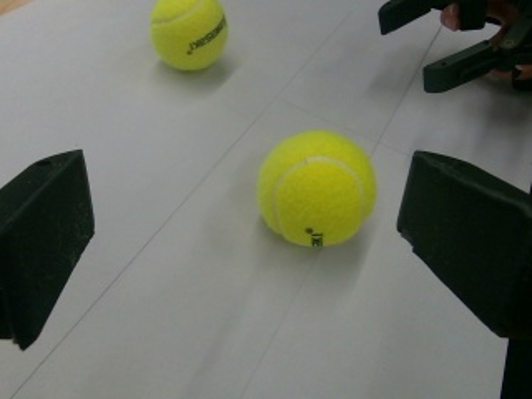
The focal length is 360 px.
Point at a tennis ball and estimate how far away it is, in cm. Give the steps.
Location: (316, 183)
Edges: (258, 188), (374, 188)
Size in the image = 374 - 258 = 116 px
Actual size: about 6.2 cm
Depth = focal length * actual size / size in the image = 360 * 6.2 / 116 = 19.2 cm
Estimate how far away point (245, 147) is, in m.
0.27
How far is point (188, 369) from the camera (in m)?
0.18
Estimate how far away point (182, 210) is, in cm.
23.6
